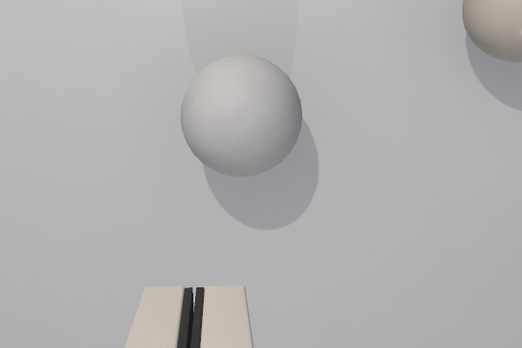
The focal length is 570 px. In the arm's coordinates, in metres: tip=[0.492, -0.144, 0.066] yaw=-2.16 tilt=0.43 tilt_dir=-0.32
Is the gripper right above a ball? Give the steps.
Ball: at (241, 115)
Going straight down, the gripper lands at: (243, 238)
Error right in the image ≈ 0.005 m
Error up in the image ≈ 0.048 m
Image right, in the arm's axes = (cos(yaw), sin(yaw)) = (cos(-2.16), sin(-2.16)) = (-0.556, -0.831)
Image up, in the arm's axes = (-sin(yaw), cos(yaw)) = (0.831, -0.556)
Move = error right * image right + error up * image up = 0.005 * (-0.556, -0.831) + 0.048 * (0.831, -0.556) = (0.037, -0.031) m
Target = tip + move = (0.492, -0.144) + (0.037, -0.031) = (0.529, -0.175) m
Length of the move = sqrt(0.037^2 + (-0.031)^2) = 0.048 m
Lined up (within 0.02 m)? 0.048 >= 0.02, so no
